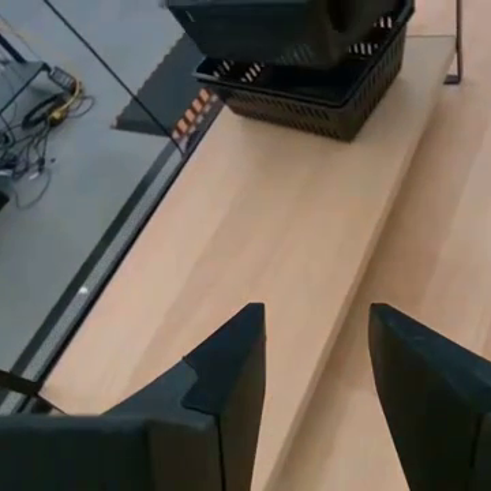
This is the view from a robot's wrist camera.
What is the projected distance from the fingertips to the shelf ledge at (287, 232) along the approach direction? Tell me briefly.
To be level with the shelf ledge at (287, 232), the gripper must still advance 221 millimeters.

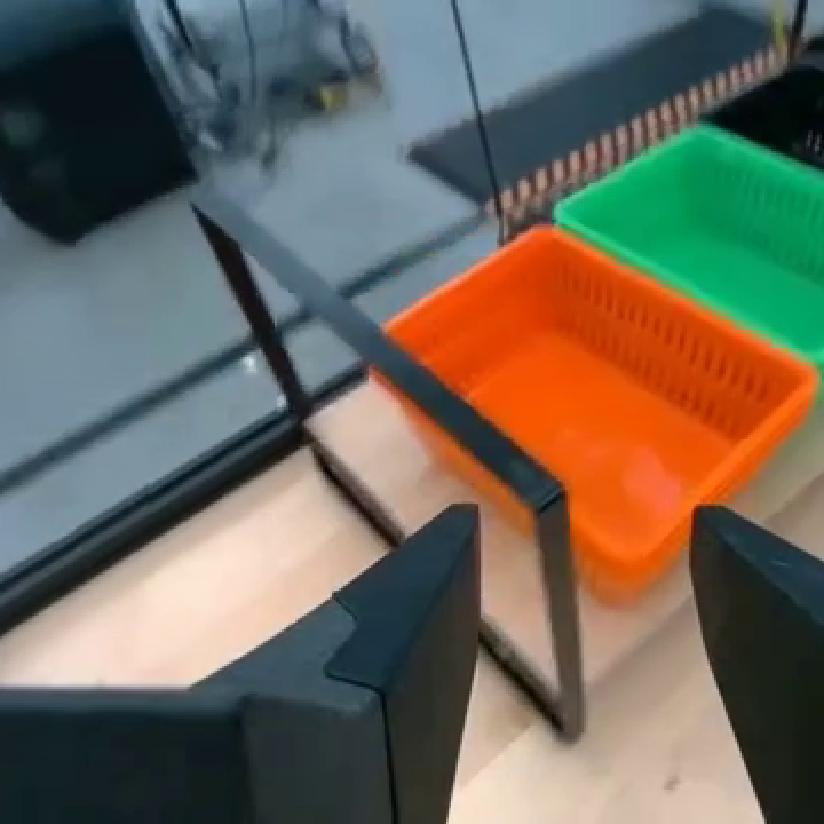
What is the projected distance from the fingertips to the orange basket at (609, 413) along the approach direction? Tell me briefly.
To be level with the orange basket at (609, 413), the gripper must still advance 246 millimeters.

